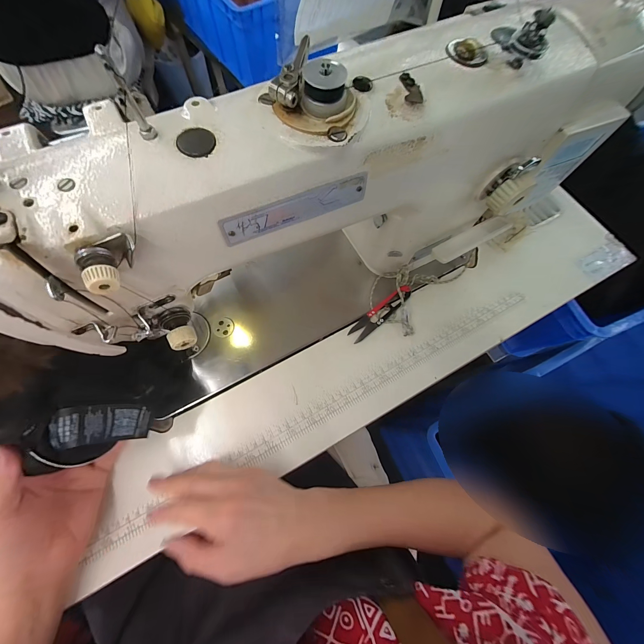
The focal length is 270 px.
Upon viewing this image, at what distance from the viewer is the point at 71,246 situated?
5.44 inches

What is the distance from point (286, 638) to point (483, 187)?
42.1 centimetres

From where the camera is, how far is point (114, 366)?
24.7 centimetres

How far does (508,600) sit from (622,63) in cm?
44.1

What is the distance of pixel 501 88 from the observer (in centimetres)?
19.6

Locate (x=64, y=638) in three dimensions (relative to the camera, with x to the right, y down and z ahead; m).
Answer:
(-0.537, 0.662, 0.570)

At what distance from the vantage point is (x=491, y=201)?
277mm

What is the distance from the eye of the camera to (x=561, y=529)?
2.636 ft

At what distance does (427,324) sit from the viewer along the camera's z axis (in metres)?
0.371

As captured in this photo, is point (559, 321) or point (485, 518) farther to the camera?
point (559, 321)

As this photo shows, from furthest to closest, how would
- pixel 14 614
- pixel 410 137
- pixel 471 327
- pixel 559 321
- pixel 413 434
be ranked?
pixel 413 434 > pixel 559 321 > pixel 471 327 > pixel 14 614 > pixel 410 137

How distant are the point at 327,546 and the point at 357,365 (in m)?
0.182

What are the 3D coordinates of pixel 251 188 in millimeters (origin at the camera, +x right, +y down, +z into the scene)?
(-42, -79, 161)

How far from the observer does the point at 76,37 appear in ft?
2.731

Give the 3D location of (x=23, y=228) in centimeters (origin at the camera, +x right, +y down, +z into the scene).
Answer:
(-14.8, -4.6, 13.5)

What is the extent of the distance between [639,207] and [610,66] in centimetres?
63.4

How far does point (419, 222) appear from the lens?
0.994 ft

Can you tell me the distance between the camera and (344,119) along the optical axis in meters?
0.167

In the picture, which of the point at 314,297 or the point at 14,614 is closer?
the point at 14,614

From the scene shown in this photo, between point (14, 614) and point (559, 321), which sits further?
point (559, 321)

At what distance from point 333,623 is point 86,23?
148.9 cm

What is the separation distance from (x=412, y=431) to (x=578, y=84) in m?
0.779

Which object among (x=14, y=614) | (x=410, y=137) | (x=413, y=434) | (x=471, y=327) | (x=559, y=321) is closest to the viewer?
(x=410, y=137)
